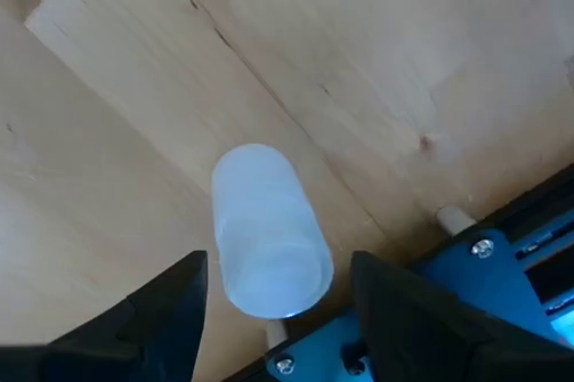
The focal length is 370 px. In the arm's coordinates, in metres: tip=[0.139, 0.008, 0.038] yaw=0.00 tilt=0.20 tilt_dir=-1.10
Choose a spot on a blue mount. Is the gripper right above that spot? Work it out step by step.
Blue mount: pixel (522, 284)
Spot straight below the gripper: (282, 267)
Gap right in the picture ≈ 0.117 m
Gap up in the picture ≈ -0.044 m
Picture right, in the arm's axes = (cos(yaw), sin(yaw)) = (cos(0.00), sin(0.00)) = (1.000, 0.000)
Picture up, in the arm's axes = (-sin(yaw), cos(yaw)) = (0.000, 1.000)
Move = gap right * picture right + gap up * picture up = 0.117 * (1.000, 0.000) + (-0.044) * (0.000, 1.000) = (0.117, -0.044) m
Target = tip + move = (0.139, 0.008) + (0.117, -0.044) = (0.256, -0.036) m
Distance to move = sqrt(0.117^2 + (-0.044)^2) = 0.125 m
Lined up (within 0.02 m)? 0.125 >= 0.02, so no
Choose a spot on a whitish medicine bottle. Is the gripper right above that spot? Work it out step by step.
Whitish medicine bottle: pixel (265, 217)
Spot straight below the gripper: (282, 267)
Gap right in the picture ≈ -0.005 m
Gap up in the picture ≈ 0.013 m
Picture right, in the arm's axes = (cos(yaw), sin(yaw)) = (cos(0.00), sin(0.00)) = (1.000, 0.000)
Picture up, in the arm's axes = (-sin(yaw), cos(yaw)) = (0.000, 1.000)
Move = gap right * picture right + gap up * picture up = -0.005 * (1.000, 0.000) + 0.013 * (0.000, 1.000) = (-0.005, 0.013) m
Target = tip + move = (0.139, 0.008) + (-0.005, 0.013) = (0.134, 0.021) m
Distance to move = sqrt((-0.005)^2 + 0.013^2) = 0.014 m
Lined up (within 0.02 m)? 0.014 < 0.02, so yes
